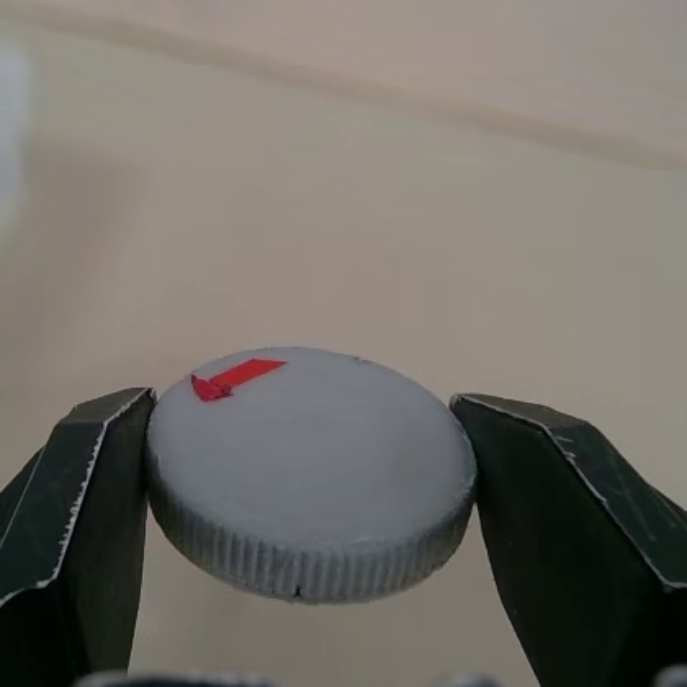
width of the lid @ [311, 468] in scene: 44 millimetres
